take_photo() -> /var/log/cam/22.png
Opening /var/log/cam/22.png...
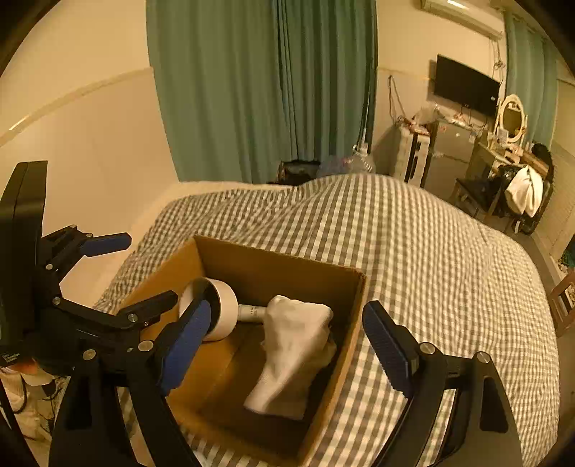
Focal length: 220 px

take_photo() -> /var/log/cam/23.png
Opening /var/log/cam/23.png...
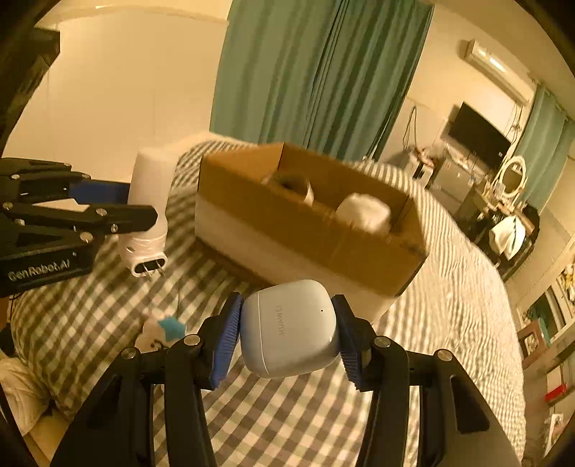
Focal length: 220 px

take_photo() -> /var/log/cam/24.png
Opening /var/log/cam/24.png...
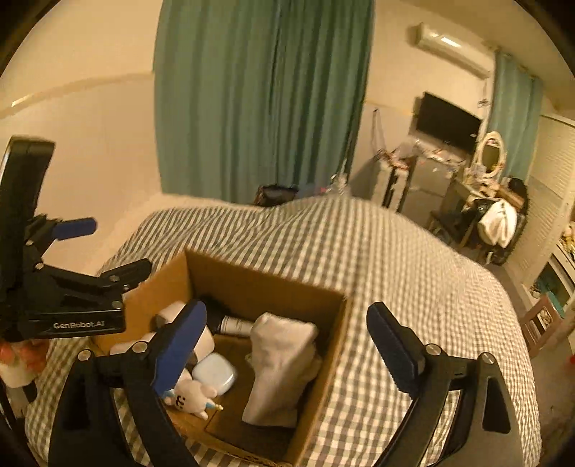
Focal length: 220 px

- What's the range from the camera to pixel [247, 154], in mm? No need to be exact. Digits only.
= 1783
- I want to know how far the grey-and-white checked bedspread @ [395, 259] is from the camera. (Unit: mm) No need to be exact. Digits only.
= 442
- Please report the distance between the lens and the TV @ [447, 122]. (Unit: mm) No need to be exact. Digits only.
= 1521
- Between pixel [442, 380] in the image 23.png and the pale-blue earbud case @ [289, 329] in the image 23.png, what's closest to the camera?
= pixel [442, 380] in the image 23.png
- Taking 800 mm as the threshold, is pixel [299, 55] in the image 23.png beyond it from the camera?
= Yes.
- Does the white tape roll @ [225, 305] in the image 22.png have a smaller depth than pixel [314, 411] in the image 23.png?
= No.
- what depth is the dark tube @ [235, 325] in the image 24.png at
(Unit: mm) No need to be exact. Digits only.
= 278
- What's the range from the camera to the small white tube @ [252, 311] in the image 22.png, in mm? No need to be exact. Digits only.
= 254
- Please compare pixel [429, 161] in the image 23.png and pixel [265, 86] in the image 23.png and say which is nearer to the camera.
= pixel [265, 86] in the image 23.png
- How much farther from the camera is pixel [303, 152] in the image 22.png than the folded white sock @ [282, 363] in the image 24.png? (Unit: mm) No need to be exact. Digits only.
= 2126
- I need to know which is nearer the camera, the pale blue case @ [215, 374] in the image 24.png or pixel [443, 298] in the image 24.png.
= pale blue case @ [215, 374] in the image 24.png
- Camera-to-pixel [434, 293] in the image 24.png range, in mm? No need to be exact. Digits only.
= 440
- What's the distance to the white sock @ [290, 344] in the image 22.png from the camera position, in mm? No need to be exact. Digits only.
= 180
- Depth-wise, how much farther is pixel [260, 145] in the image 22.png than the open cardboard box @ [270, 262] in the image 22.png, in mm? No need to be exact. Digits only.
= 1462
